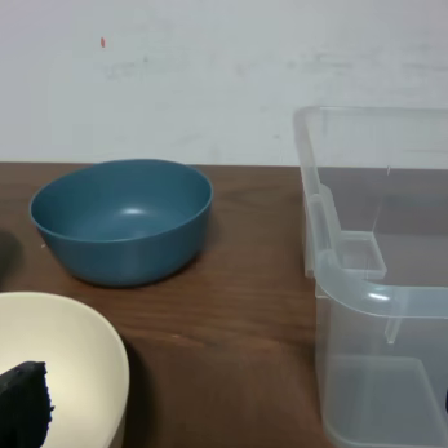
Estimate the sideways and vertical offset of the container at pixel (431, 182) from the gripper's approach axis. right by 18.7 cm and down by 6.3 cm
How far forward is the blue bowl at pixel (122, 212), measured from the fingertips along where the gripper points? 36.0 cm
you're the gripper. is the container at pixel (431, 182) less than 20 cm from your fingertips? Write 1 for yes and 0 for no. 0
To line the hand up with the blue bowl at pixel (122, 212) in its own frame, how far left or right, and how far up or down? left by 13.3 cm and down by 11.3 cm
